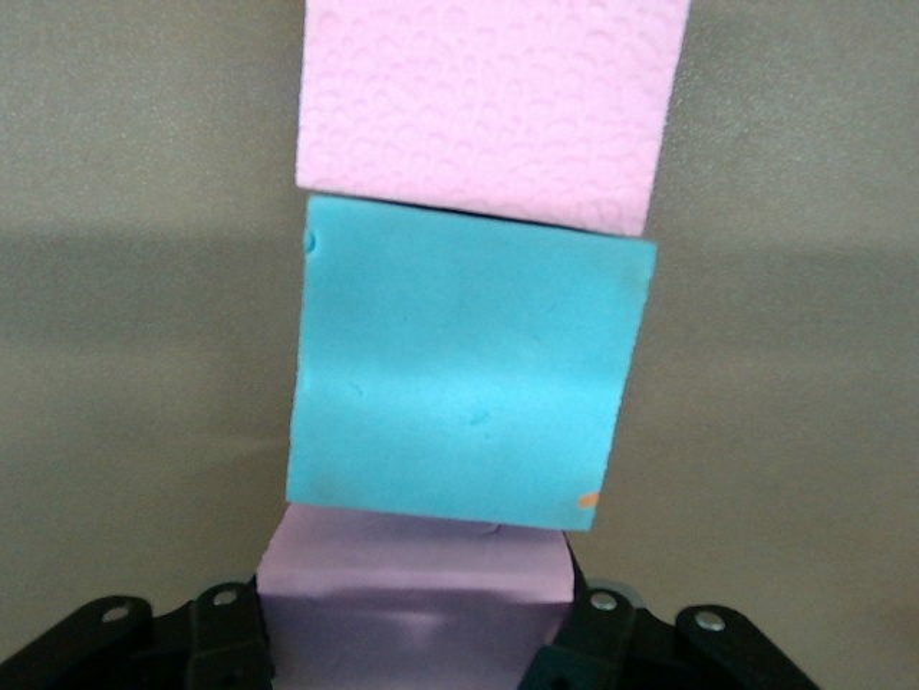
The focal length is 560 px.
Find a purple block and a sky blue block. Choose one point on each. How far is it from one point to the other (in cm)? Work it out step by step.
Purple block: pixel (378, 600), depth ≈ 10.6 cm
Sky blue block: pixel (467, 341), depth ≈ 10.0 cm
Difference across the image ≈ 5.2 cm
Depth difference = 10.6 - 10.0 = 0.6 cm
Distance = √(difference across the image² + depth difference²) = √(5.2² + 0.6²) = 5.2 cm
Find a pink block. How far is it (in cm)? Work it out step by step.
Location: (509, 108)
Opposite edges: (301, 94), (664, 118)
Apparent size = √((664 - 301)² + (118 - 94)²) = 364 px
Real size ≈ 5.7 cm
Depth = focal length × real size / apparent size = 560 × 5.7 / 364 = 8.8 cm
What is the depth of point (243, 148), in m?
0.14
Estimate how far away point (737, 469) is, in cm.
17.2
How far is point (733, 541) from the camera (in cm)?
17.8
